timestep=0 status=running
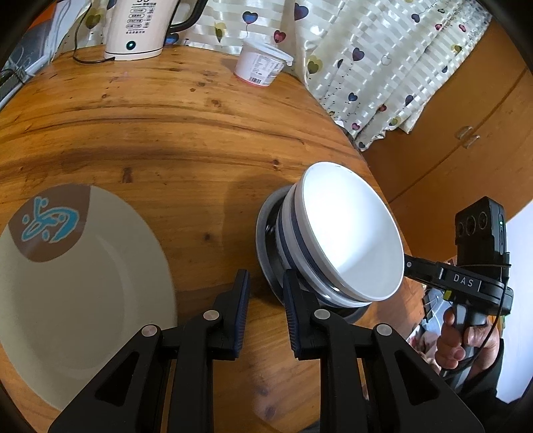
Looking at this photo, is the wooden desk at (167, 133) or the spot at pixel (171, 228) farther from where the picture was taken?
The wooden desk at (167, 133), by depth.
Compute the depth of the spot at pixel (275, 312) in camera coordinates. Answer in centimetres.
I'd estimate 15.8 cm.
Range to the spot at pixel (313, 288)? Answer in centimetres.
11.8 cm.
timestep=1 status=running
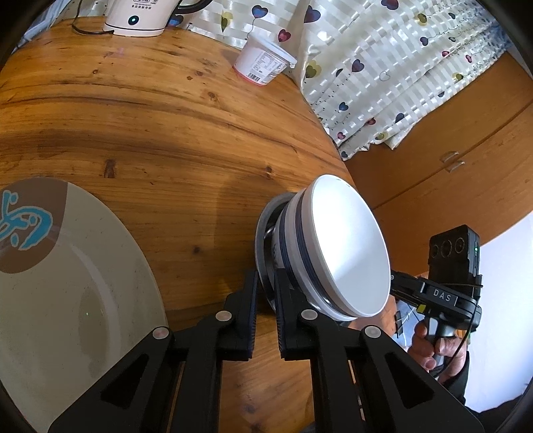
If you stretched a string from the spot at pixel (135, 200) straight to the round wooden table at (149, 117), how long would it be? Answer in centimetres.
Close to 9.9 cm.
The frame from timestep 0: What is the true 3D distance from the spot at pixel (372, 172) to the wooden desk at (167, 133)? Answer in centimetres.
About 104.6 cm apart.
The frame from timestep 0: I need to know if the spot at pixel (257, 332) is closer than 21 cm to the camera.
yes
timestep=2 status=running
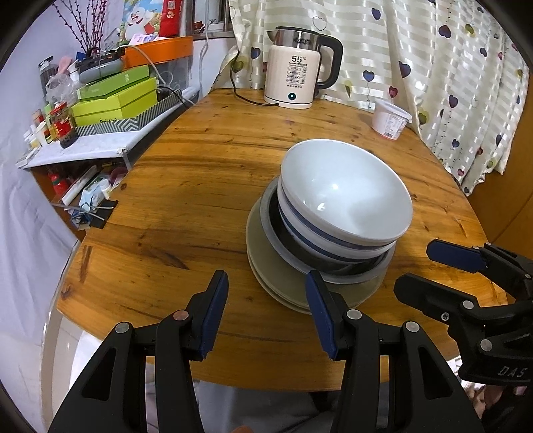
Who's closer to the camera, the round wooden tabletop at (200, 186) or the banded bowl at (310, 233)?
The banded bowl is closest.
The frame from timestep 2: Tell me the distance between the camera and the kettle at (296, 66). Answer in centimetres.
About 40.2 cm from the camera.
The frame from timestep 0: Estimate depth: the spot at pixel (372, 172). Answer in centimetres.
About 96.6 cm from the camera.
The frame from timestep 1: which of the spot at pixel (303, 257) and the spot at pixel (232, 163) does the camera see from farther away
The spot at pixel (232, 163) is farther.
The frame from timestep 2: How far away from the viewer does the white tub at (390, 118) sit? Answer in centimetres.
That's 41.2 cm.
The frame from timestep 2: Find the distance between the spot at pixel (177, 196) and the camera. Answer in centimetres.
Roughly 25.6 cm from the viewpoint.
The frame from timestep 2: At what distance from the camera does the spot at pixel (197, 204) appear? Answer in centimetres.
25.0 cm or so.
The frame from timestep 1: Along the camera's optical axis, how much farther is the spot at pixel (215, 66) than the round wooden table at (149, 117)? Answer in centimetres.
Roughly 12.9 cm.
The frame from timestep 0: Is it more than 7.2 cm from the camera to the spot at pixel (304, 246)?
yes
